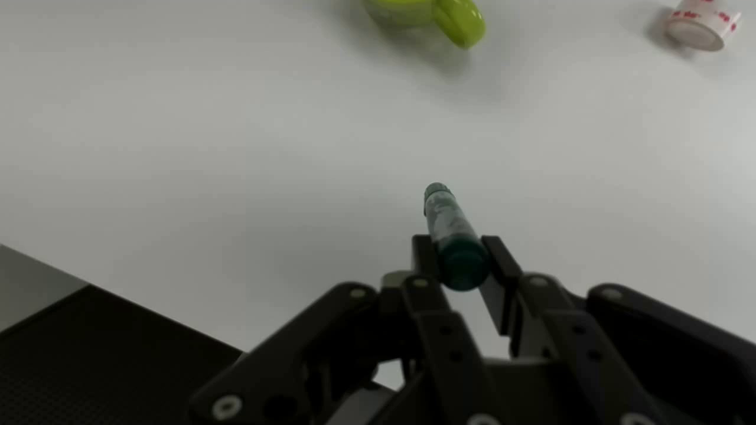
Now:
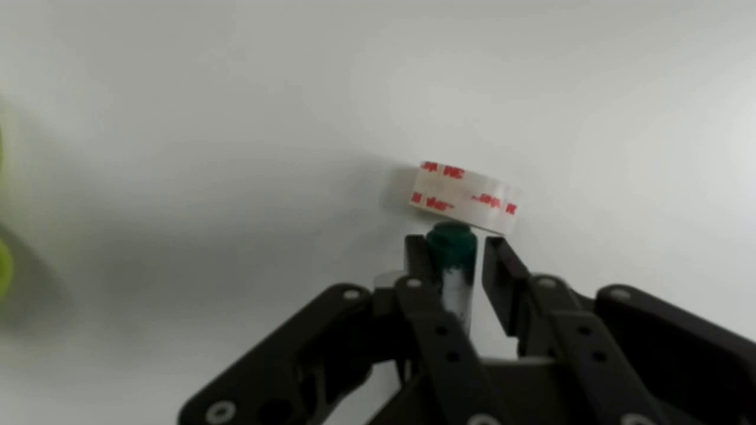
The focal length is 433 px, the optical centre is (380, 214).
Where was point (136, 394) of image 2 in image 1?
[491, 114]
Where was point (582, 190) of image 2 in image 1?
out of view
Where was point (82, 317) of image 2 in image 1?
[476, 69]
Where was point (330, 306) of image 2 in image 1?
on the gripper
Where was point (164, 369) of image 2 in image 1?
[507, 103]
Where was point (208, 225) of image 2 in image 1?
[545, 24]
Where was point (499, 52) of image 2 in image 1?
out of view
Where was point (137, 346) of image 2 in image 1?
[497, 88]
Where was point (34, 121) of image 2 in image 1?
out of view
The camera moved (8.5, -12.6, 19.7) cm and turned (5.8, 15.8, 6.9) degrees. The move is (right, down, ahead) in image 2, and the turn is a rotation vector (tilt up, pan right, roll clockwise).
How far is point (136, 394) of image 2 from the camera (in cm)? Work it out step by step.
Match in image 1: (491, 114)
Lens distortion: small
Without the rotation = (491, 114) rotated by (-5.8, -15.8, -6.9) degrees = (359, 157)
Parallax in y = 157 - 394 = -237 px
Pixels from centre = 157 - 214 = -57 px
Depth = (focal length · move down - pixels from centre · move ahead) / parallax = (433 · (-12.6) - (-57) · 19.7) / (-237) = (-5455.8 - (-1122.9)) / (-237) = -4332.9 / (-237) = 18.3 cm
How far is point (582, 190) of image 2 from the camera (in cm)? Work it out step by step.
Match in image 1: out of view, so can't triangulate
Depth ≈ 21.0 cm
